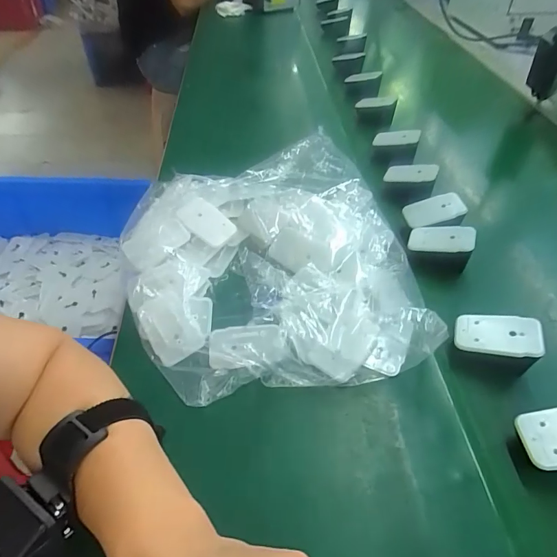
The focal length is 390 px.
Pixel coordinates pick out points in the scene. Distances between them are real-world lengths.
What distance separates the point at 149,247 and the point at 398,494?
0.329 meters

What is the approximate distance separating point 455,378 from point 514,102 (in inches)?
31.51

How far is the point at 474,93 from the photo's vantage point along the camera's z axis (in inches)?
40.96

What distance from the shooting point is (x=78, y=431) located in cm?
24.9

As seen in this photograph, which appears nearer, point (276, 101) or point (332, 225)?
point (332, 225)

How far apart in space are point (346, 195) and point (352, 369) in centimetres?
21.1

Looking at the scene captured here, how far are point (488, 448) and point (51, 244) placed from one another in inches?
30.93

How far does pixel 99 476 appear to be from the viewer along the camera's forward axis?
230 mm

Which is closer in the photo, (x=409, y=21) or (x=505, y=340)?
(x=505, y=340)

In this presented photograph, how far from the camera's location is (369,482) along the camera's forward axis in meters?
0.290

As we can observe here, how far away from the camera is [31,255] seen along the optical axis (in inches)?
28.55

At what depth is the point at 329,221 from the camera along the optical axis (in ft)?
1.458

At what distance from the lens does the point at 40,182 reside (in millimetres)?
734

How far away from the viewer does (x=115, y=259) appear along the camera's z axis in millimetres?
714

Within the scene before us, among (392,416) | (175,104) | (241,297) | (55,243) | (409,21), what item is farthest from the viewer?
(175,104)

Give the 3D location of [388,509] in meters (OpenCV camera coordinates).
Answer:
(0.078, 0.163, 0.279)

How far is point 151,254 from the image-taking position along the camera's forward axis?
42.7 cm

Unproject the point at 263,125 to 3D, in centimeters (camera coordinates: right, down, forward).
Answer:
(-4.6, -47.3, 121.9)

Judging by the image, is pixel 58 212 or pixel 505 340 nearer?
pixel 505 340

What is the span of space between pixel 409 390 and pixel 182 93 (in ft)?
4.394

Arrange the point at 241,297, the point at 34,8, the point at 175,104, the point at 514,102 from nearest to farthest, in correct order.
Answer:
the point at 241,297 → the point at 514,102 → the point at 175,104 → the point at 34,8

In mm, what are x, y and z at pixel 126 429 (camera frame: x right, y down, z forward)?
(-100, 100, 261)

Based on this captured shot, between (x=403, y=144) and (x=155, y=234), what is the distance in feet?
1.255
